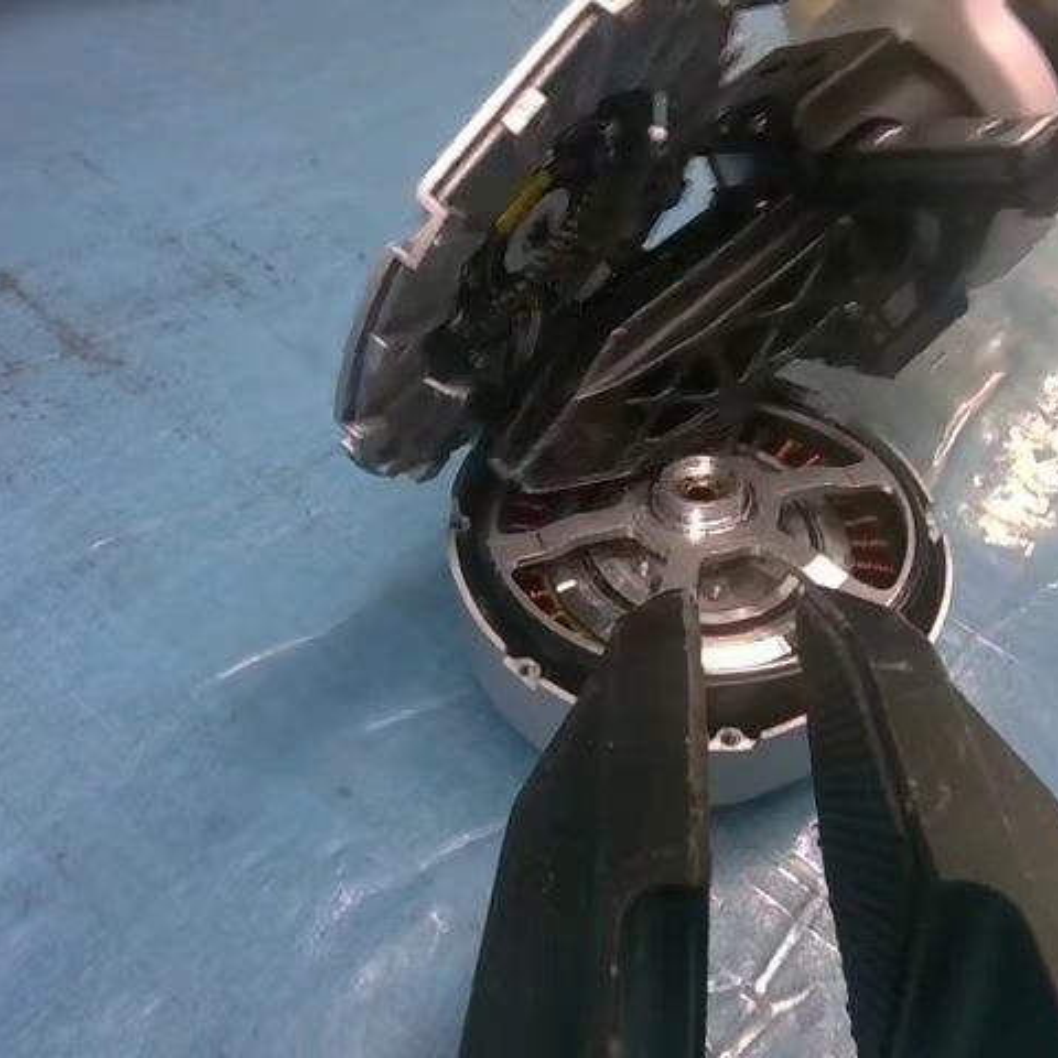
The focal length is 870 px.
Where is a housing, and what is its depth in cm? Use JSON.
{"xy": [521, 697], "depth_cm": 13.8}
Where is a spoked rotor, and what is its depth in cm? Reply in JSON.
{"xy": [702, 543], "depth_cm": 14.1}
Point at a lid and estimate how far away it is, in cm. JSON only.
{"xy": [494, 245], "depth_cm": 11.2}
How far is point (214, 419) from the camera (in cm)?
21.0
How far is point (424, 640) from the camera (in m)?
0.176
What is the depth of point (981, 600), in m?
0.197
